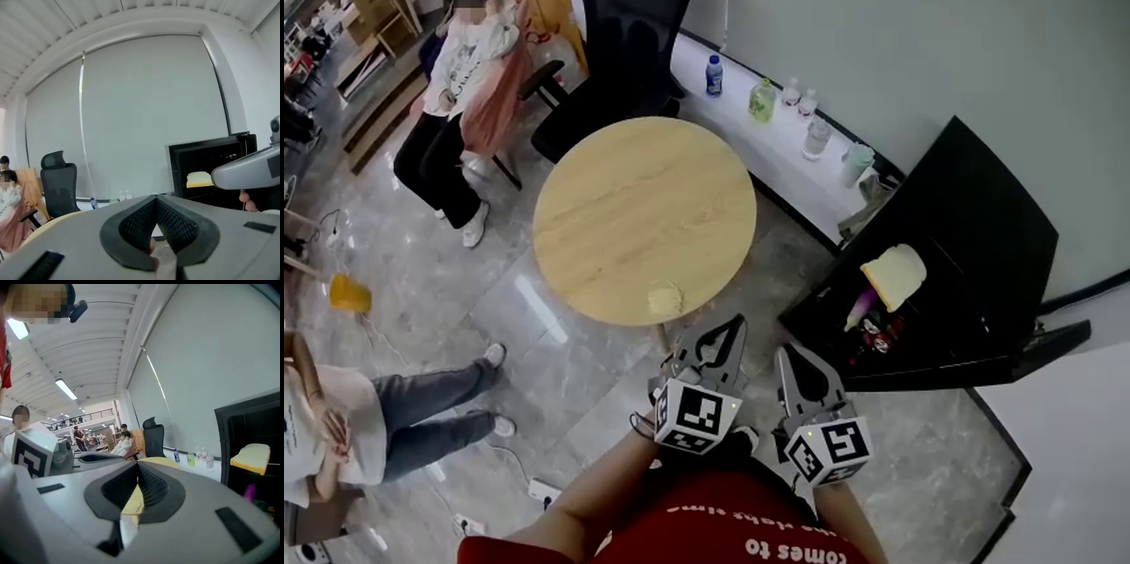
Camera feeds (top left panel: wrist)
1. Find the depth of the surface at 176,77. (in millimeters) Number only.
983
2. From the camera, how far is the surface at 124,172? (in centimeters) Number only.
104.9
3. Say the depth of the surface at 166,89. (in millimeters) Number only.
1000
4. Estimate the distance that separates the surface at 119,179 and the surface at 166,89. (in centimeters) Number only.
113.3
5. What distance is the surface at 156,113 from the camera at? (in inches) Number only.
39.8
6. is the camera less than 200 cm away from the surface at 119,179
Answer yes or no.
yes
